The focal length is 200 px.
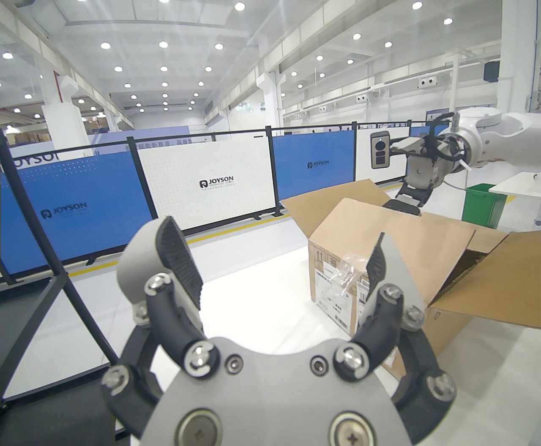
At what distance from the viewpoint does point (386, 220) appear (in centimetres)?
34.0

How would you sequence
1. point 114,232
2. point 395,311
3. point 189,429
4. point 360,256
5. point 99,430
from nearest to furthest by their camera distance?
point 189,429 < point 395,311 < point 360,256 < point 99,430 < point 114,232

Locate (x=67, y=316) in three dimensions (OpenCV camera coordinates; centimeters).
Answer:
(-148.6, 67.0, 132.9)

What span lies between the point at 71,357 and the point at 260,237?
5.443 ft

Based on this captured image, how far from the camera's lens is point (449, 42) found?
4.32 m

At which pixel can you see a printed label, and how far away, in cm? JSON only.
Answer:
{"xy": [334, 291], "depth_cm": 38.0}

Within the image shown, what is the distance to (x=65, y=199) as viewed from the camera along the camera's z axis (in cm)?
175.2

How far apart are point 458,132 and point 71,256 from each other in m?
2.87

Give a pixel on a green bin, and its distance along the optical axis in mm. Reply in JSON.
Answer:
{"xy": [482, 203], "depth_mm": 1591}

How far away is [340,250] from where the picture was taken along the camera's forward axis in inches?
14.10

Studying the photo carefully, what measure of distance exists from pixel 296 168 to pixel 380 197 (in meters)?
2.26

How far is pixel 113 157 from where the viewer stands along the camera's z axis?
1841 mm

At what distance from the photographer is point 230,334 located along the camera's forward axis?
0.41m

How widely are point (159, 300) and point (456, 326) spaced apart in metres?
0.46

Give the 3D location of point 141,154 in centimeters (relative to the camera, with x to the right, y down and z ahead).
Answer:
(-132.3, -67.3, 193.8)

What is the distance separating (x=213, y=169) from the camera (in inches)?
89.31

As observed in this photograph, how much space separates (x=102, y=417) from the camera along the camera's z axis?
1.474 ft

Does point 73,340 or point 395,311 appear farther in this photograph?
point 73,340

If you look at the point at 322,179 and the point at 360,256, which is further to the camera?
the point at 322,179
